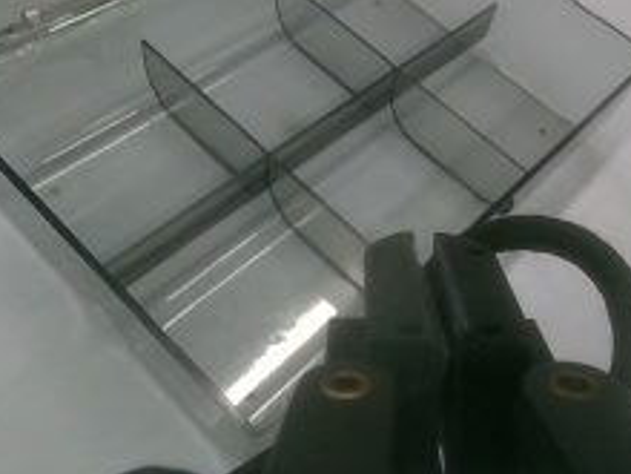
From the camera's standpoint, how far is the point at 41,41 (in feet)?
0.582

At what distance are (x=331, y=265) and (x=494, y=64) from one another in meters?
0.121

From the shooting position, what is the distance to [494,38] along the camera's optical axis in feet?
0.811

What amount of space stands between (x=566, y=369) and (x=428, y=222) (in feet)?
0.460

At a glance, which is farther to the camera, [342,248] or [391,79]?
[391,79]

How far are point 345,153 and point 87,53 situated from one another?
0.087 meters

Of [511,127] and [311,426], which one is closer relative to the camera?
[311,426]

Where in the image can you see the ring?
(600,291)

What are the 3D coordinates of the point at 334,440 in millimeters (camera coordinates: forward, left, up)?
(62, -2, -20)

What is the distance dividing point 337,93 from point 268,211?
0.060m

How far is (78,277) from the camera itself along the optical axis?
0.182 metres

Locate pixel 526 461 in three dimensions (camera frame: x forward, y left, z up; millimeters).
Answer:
(69, -24, -26)

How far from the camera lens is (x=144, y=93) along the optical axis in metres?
0.216

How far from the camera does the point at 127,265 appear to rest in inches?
7.31

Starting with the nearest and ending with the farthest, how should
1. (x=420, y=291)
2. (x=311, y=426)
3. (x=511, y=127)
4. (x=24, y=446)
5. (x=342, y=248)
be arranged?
(x=311, y=426) → (x=420, y=291) → (x=24, y=446) → (x=342, y=248) → (x=511, y=127)

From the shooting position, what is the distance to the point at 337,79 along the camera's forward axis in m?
0.239

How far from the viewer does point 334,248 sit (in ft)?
0.631

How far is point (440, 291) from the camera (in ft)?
0.298
